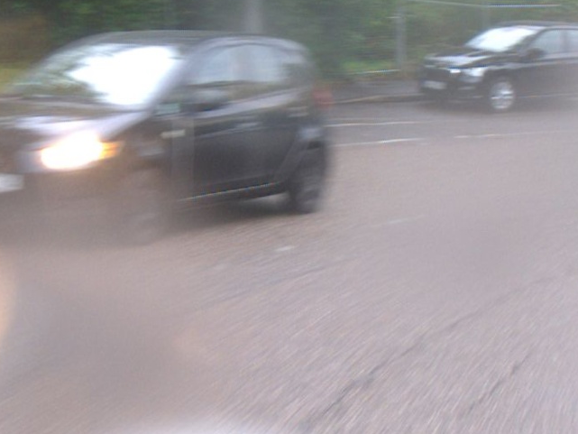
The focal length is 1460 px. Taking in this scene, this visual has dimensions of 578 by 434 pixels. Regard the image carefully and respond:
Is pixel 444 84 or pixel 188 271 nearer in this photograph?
pixel 188 271

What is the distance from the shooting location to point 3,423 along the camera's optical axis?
5953 millimetres

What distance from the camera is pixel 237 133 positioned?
11.8 meters

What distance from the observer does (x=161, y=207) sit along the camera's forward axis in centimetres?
1125

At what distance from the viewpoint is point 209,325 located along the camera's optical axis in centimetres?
804

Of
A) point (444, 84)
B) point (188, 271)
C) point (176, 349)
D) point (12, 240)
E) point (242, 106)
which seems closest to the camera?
point (176, 349)

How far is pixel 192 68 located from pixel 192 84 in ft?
0.55

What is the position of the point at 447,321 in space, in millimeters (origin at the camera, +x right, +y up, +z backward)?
(926, -578, -8534)

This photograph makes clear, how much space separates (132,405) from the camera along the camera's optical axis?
6271mm

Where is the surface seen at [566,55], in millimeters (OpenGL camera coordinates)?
(4934, 2719, -25603)

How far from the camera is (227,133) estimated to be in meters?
11.7

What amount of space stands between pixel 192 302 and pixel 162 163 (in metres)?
2.49

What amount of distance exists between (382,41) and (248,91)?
63.4ft

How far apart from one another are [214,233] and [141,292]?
2.54 m

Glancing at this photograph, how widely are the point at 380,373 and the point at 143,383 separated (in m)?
1.20

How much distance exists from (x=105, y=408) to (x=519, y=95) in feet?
64.4

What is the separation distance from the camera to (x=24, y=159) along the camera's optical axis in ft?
35.8

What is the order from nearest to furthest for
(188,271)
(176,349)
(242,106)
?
(176,349), (188,271), (242,106)

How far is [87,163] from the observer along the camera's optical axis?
10.7 meters

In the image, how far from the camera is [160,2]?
2658 centimetres

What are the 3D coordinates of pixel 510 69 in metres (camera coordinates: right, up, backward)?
(3.86, 2.43, -25.06)

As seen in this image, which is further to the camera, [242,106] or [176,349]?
[242,106]
